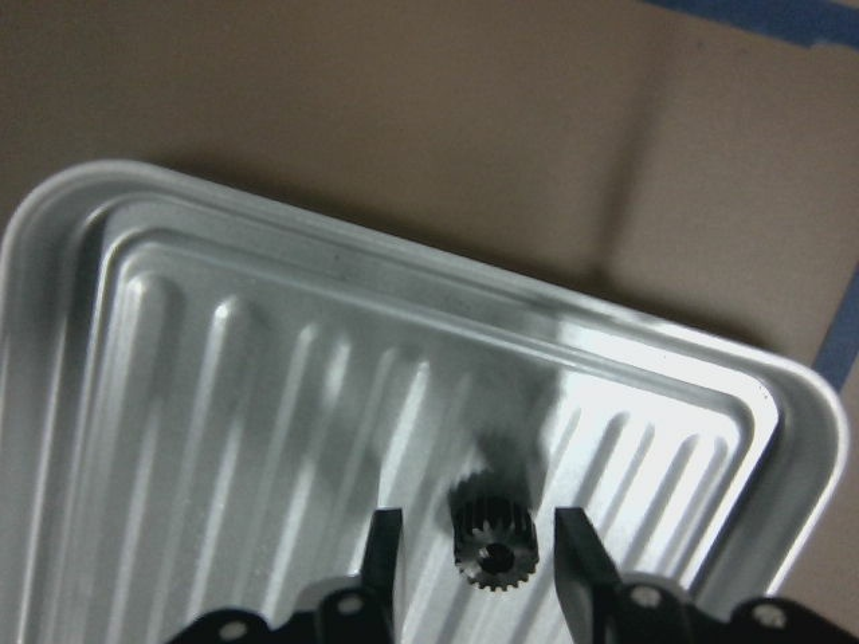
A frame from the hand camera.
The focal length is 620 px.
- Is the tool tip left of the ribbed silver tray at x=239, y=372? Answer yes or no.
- No.
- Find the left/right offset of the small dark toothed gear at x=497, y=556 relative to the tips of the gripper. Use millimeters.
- Roughly 4 mm right.
